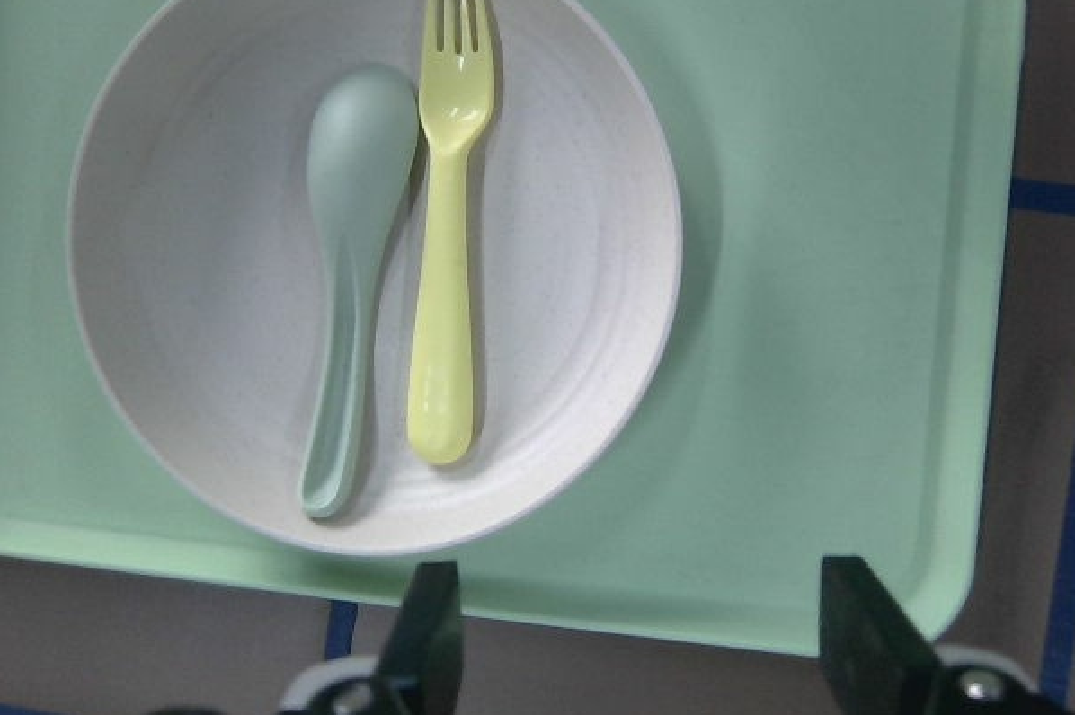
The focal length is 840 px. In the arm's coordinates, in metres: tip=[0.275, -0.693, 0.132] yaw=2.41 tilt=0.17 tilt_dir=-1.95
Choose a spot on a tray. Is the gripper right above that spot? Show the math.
Tray: at (817, 20)
Where the gripper would land: (636, 487)
Gap right in the picture ≈ 0.065 m
Gap up in the picture ≈ 0.155 m
Picture right, in the arm's axes = (cos(yaw), sin(yaw)) = (cos(2.41), sin(2.41)) = (-0.744, 0.668)
Picture up, in the arm's axes = (-sin(yaw), cos(yaw)) = (-0.668, -0.744)
Move = gap right · picture right + gap up · picture up = 0.065 · (-0.744, 0.668) + 0.155 · (-0.668, -0.744) = (-0.152, -0.072) m
New position = tip + move = (0.275, -0.693) + (-0.152, -0.072) = (0.123, -0.765) m
Length of the move = √((-0.152)² + (-0.072)²) = 0.168 m
Lined up (within 0.02 m)? 0.168 ≥ 0.02, so no
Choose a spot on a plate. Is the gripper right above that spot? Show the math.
Plate: at (195, 259)
Where the gripper would land: (636, 487)
Gap right in the picture ≈ -0.149 m
Gap up in the picture ≈ 0.082 m
Picture right, in the arm's axes = (cos(yaw), sin(yaw)) = (cos(2.41), sin(2.41)) = (-0.744, 0.668)
Picture up, in the arm's axes = (-sin(yaw), cos(yaw)) = (-0.668, -0.744)
Move = gap right · picture right + gap up · picture up = -0.149 · (-0.744, 0.668) + 0.082 · (-0.668, -0.744) = (0.056, -0.161) m
New position = tip + move = (0.275, -0.693) + (0.056, -0.161) = (0.331, -0.854) m
Length of the move = √(0.056² + (-0.161)²) = 0.170 m
Lined up (within 0.02 m)? 0.170 ≥ 0.02, so no
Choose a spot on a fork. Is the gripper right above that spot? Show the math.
Fork: at (457, 56)
Where the gripper would land: (636, 487)
Gap right in the picture ≈ -0.055 m
Gap up in the picture ≈ 0.145 m
Picture right, in the arm's axes = (cos(yaw), sin(yaw)) = (cos(2.41), sin(2.41)) = (-0.744, 0.668)
Picture up, in the arm's axes = (-sin(yaw), cos(yaw)) = (-0.668, -0.744)
Move = gap right · picture right + gap up · picture up = -0.055 · (-0.744, 0.668) + 0.145 · (-0.668, -0.744) = (-0.056, -0.145) m
New position = tip + move = (0.275, -0.693) + (-0.056, -0.145) = (0.219, -0.838) m
Length of the move = √((-0.056)² + (-0.145)²) = 0.155 m
Lined up (within 0.02 m)? 0.155 ≥ 0.02, so no
